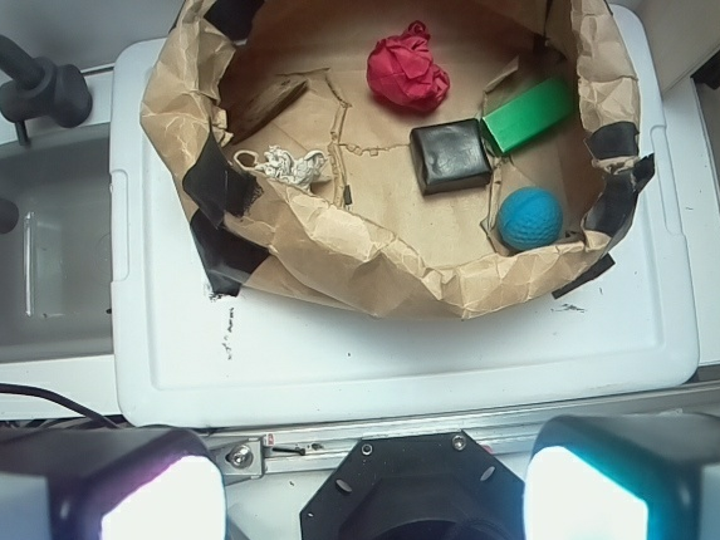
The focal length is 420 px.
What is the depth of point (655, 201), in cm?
28.0
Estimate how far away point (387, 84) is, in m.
0.271
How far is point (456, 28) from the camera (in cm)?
28.3
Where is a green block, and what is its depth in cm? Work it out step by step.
Location: (545, 106)
Edge pixels: (518, 97), (539, 132)
Apparent size = √((539 − 518)² + (132 − 97)²) = 41 px
Physical size ≈ 2.8 cm
Distance = focal length × physical size ÷ apparent size = 420 × 2.8 ÷ 41 = 28.7 cm
